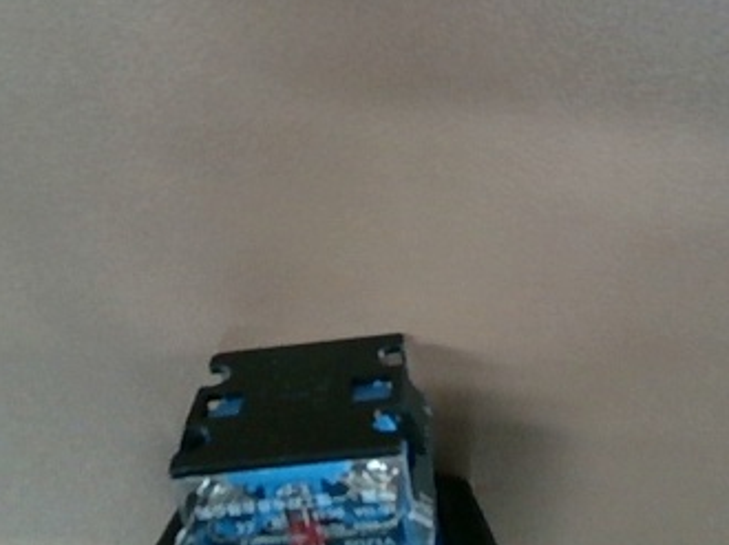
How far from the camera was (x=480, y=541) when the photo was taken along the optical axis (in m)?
0.137

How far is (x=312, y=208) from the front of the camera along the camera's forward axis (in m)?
0.126

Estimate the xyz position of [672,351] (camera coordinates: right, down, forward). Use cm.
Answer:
(4.9, 1.3, 13.6)

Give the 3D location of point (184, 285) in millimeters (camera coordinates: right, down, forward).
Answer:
(-28, 2, 134)

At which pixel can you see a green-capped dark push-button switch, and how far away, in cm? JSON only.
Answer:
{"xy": [308, 517], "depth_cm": 12.2}

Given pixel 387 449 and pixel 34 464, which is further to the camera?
pixel 34 464

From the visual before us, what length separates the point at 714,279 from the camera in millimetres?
129

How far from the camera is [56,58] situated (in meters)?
0.116

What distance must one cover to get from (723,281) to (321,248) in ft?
0.202

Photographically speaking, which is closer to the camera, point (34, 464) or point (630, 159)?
point (630, 159)

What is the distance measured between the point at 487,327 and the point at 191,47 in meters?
0.062

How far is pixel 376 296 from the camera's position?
5.26 inches

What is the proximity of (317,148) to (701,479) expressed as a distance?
89 millimetres

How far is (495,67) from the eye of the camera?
0.114m

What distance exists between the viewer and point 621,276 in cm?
13.0

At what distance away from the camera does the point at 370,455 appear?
120 millimetres

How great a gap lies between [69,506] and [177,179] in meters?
0.071
